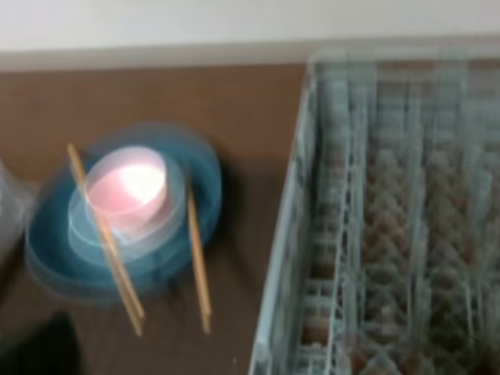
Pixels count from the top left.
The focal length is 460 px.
axial distance tip to the pink-white cup at (126, 179) ... 32.7 cm
the wooden chopstick at (121, 278) left or right of hand ... left
the pink-white cup at (126, 179) L/R of the fingertips ... left
the wooden chopstick at (121, 278) ahead of fingertips along the gripper's axis ... 26.4 cm
